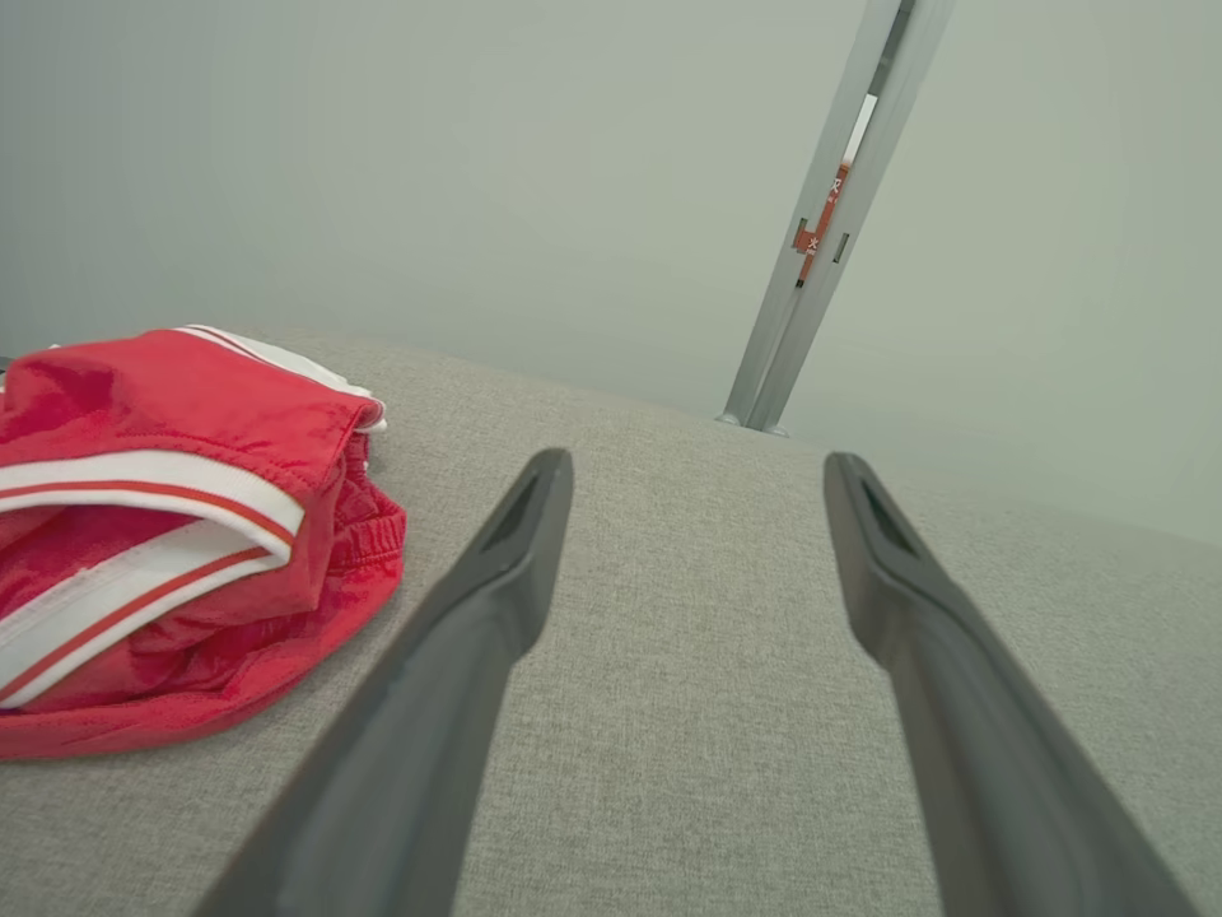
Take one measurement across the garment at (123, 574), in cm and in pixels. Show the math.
True size ~ 12.8 cm
Opposite edges: (91, 343), (148, 746)
Size in pixels = sqrt((148 - 91)**2 + (746 - 343)**2) = 407 px
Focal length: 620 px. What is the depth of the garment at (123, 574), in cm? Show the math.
Distance = focal length * true size / size in pixels = 620 * 12.8 / 407 = 19.5 cm
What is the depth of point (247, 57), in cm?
62.0
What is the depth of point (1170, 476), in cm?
89.7
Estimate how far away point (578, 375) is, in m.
0.799
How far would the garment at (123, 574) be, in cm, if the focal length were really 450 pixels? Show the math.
Distance = focal length * true size / size in pixels = 450 * 12.8 / 407 = 14.2 cm
